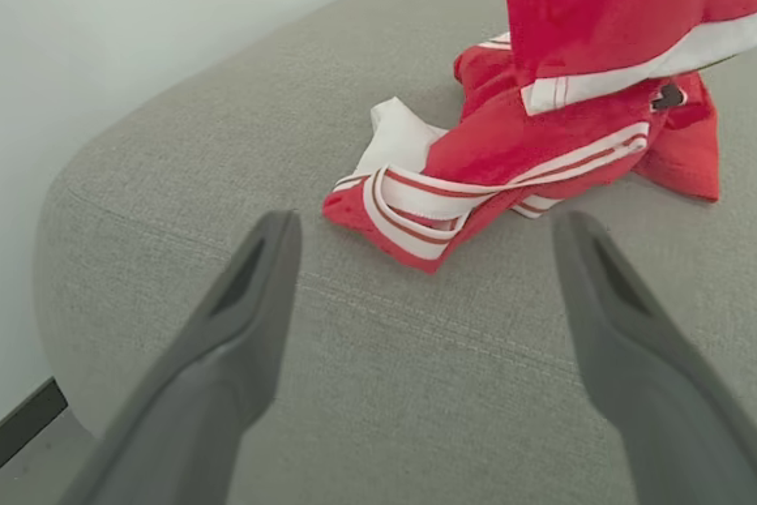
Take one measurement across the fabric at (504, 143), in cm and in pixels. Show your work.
Physical span ~ 23.6 cm
Endpoints: (336, 186), (706, 93)
Span in the image = sqrt((706 - 336)**2 + (186 - 93)**2) = 382 px
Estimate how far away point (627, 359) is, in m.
0.084
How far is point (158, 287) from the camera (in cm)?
38.5
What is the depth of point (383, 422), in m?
0.347
